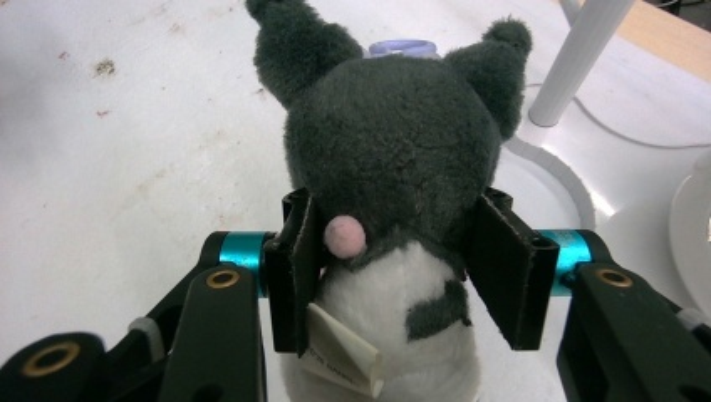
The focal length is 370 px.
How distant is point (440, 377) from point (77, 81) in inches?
15.42

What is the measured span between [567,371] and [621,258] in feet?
0.564

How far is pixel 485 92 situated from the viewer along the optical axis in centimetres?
9.0

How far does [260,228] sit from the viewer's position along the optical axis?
0.796ft

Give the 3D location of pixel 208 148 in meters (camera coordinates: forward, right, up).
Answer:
(0.276, -0.111, 0.040)

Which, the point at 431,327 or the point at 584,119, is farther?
the point at 584,119

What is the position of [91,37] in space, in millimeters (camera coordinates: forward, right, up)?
(350, -255, 158)

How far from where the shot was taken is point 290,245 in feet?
0.239

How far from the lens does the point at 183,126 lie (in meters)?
0.288

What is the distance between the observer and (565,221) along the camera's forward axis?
0.230 m

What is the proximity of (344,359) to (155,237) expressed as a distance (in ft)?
0.719

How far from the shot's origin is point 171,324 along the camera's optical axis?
0.231 ft

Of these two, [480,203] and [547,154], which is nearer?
[480,203]

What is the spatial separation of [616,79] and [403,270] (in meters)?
0.293

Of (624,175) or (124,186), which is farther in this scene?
(124,186)

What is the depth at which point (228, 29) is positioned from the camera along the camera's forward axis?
1.102 ft

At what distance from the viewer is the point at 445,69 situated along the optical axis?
8.6 centimetres

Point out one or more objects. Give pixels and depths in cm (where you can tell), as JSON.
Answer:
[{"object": "plush toy", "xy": [394, 143], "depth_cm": 7.7}, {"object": "small purple ring", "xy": [401, 46]}]
